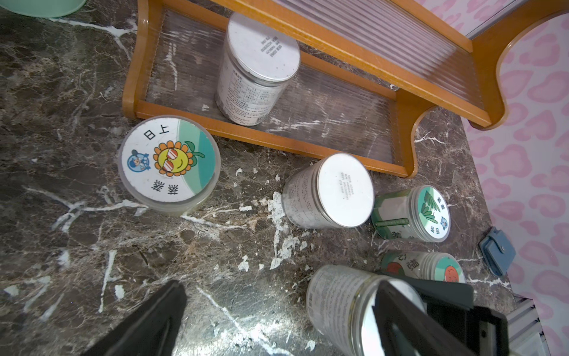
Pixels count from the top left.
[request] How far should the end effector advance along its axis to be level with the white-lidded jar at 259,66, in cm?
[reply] To be level with the white-lidded jar at 259,66, the gripper must still advance 16.5 cm.
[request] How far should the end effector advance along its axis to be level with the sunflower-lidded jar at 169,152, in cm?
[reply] For the fingertips to be even with the sunflower-lidded jar at 169,152, the arm must advance 10.7 cm.
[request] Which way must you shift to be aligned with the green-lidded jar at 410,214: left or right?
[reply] Aligning the TCP with the green-lidded jar at 410,214 requires a shift to the right.
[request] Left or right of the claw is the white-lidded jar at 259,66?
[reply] To center on the white-lidded jar at 259,66, the arm must translate left.
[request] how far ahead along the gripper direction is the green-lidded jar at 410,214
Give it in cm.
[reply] The axial distance from the jaws to the green-lidded jar at 410,214 is 18.8 cm.
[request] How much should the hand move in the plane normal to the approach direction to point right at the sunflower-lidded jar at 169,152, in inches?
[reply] The alignment correction needed for the sunflower-lidded jar at 169,152 in the gripper's frame is 3.9 in to the left and 1.0 in up.
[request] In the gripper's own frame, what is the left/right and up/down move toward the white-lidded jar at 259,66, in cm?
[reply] The in-plane displacement from the gripper axis to the white-lidded jar at 259,66 amounts to 1.9 cm to the left and 9.1 cm up.
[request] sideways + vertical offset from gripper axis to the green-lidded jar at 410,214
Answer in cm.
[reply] The in-plane displacement from the gripper axis to the green-lidded jar at 410,214 amounts to 20.4 cm to the right and 9.8 cm down.
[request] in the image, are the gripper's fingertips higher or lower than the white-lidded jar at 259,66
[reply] In the image, the gripper's fingertips appear lower than the white-lidded jar at 259,66.
